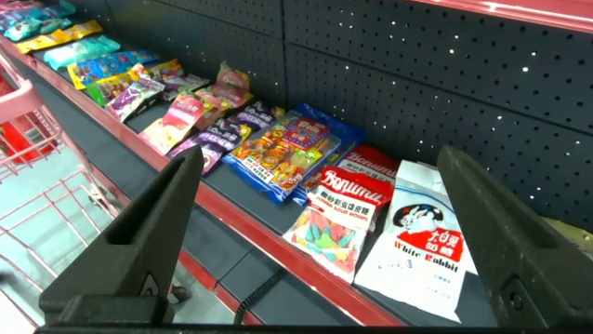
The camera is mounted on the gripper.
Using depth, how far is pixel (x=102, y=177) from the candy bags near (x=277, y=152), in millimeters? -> About 866 millimetres
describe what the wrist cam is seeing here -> A store-style shelf with a red front edge and a black perforated back panel holds a row of colorful packaged sweets. Two dark gripper fingers frame the near end of the row, and a pink wire cart or basket is on the left.
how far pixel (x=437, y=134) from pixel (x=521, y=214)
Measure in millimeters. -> About 498 millimetres
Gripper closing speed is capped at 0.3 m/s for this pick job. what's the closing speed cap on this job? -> The gripper closing speed is capped at 0.3 m/s.
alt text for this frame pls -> A robot gripper reaching toward a row of candy bags on a dark shelf with red trim.
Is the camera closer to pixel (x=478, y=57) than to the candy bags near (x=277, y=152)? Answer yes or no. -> Yes
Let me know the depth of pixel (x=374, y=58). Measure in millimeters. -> About 535 millimetres
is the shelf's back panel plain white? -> No, it's black with small holes.
